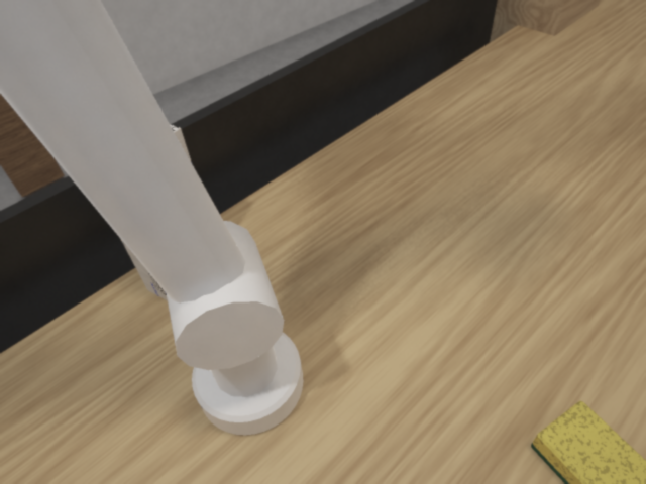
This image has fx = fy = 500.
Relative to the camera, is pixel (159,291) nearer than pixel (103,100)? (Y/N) N.
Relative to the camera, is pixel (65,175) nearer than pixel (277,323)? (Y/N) N.
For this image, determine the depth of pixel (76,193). 22.1 in.
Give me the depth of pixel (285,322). 21.2 in.
